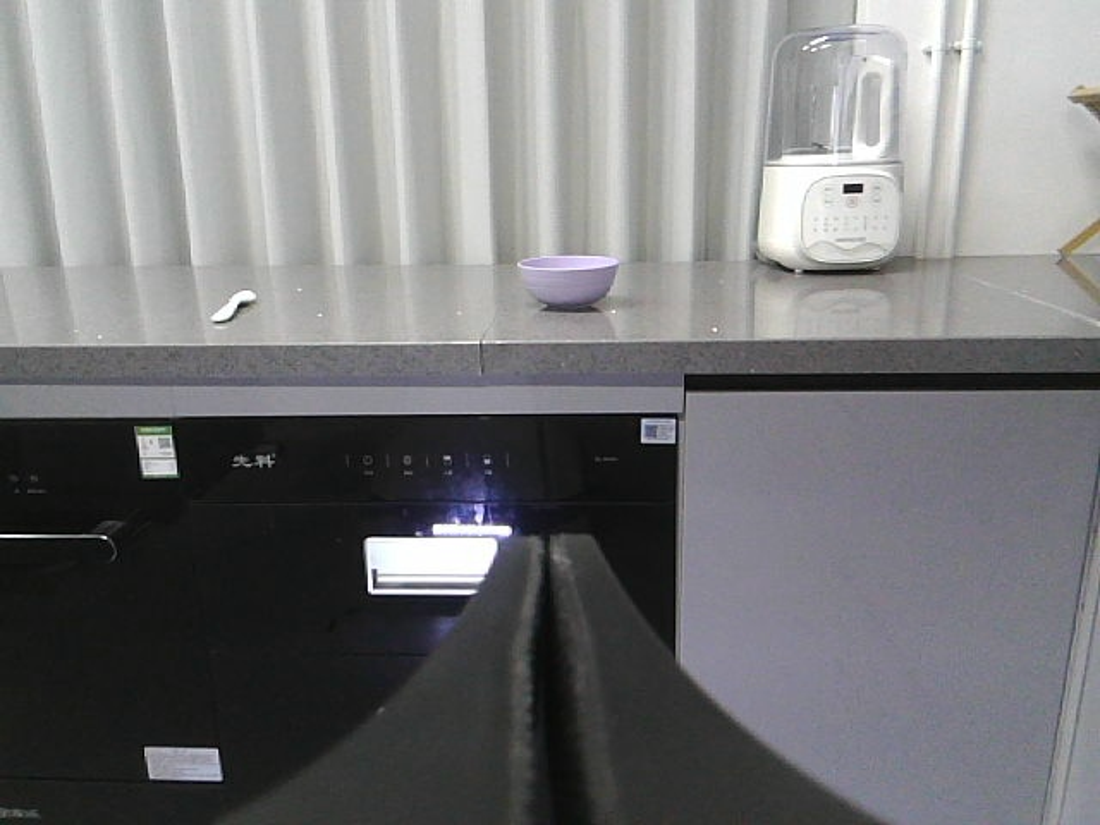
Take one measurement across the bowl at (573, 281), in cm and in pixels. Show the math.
True span ≈ 11.1 cm
Edges: (525, 281), (612, 281)
Span in the image = 612 − 525 = 87 px
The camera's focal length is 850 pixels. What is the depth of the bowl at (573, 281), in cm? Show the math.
Distance from the camera = focal length × true span / span in the image = 850 × 11.1 / 87 = 108.4 cm
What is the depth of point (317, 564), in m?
1.032
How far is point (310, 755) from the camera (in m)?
1.111
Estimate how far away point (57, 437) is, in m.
1.001
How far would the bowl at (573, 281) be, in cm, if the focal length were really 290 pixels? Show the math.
Distance from the camera = focal length × true span / span in the image = 290 × 11.1 / 87 = 37.0 cm
